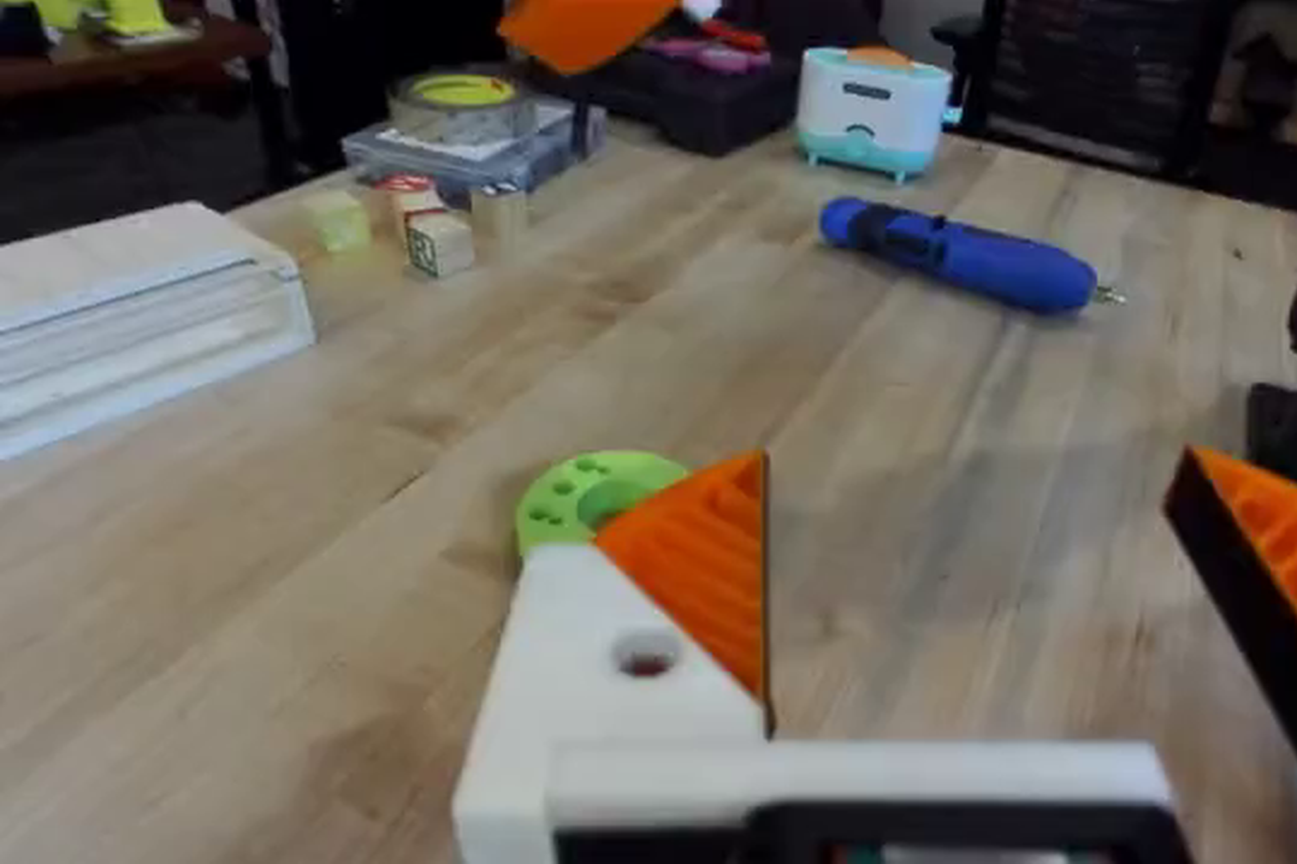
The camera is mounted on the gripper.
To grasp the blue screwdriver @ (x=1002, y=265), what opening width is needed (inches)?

1.6

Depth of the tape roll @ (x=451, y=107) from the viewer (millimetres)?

676

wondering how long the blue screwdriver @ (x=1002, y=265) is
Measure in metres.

0.234

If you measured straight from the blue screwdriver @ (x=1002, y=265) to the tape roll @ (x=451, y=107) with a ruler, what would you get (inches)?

17.1

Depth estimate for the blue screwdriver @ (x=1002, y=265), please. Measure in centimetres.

60.9

